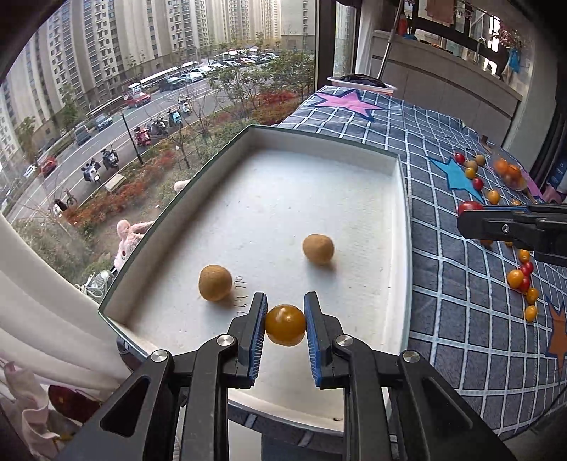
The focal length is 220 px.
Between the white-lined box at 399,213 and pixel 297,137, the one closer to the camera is the white-lined box at 399,213.
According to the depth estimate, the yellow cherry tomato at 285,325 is 0.10 metres from the camera.
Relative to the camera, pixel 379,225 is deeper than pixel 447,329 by 0.07 metres.
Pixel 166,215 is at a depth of 0.18 metres.
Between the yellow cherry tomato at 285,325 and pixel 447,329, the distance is 0.15 metres.
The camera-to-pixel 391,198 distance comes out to 0.23 metres.
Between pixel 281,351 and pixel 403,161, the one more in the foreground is pixel 281,351.
